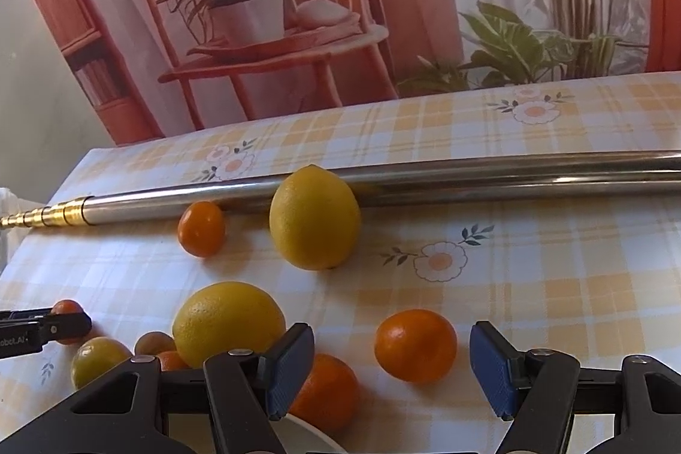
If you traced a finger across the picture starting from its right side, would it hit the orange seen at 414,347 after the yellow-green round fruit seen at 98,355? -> no
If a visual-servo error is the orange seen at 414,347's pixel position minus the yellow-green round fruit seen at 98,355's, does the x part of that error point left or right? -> right
